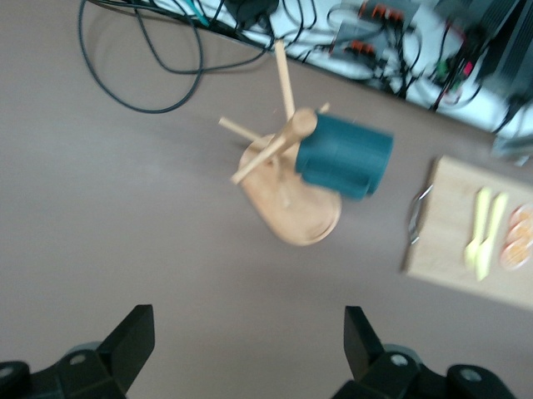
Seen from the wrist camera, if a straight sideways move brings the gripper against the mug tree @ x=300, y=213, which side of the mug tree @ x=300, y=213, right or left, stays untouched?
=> right
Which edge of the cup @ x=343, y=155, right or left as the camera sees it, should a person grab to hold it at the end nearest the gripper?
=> left
